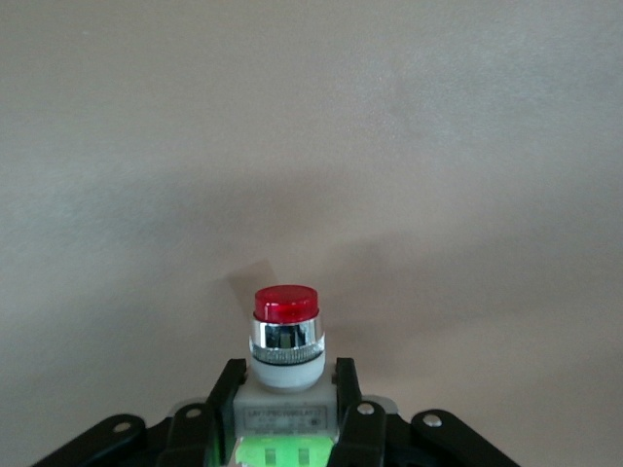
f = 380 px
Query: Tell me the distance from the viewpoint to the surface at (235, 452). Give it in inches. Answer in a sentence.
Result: The z-distance from the camera to the surface at (235, 452) is 5.4 inches.
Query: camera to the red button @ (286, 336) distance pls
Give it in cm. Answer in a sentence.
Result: The range from the camera to the red button @ (286, 336) is 13.1 centimeters.
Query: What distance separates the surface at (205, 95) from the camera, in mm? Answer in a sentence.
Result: The distance from the camera to the surface at (205, 95) is 174 millimeters.
